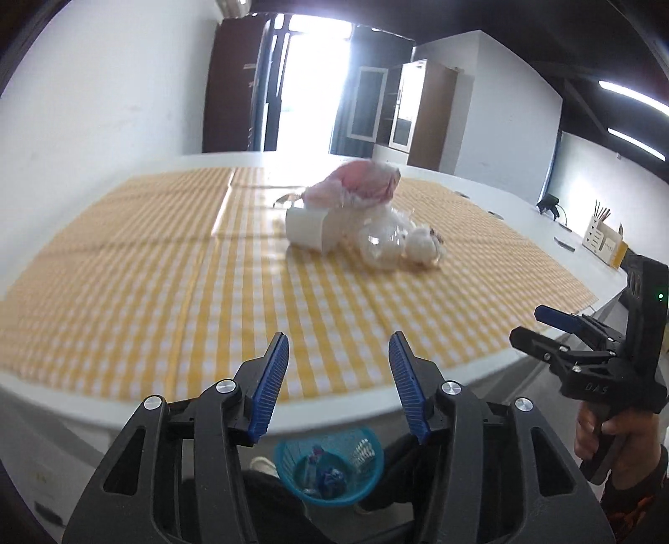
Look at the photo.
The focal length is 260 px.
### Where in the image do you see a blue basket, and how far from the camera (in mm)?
(330, 473), 620 millimeters

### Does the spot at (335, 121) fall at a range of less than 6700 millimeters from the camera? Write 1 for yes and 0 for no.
1

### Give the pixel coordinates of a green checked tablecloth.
can't see any green checked tablecloth

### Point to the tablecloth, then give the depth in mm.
(167, 293), 231 millimeters

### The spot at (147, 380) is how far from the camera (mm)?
147 millimeters

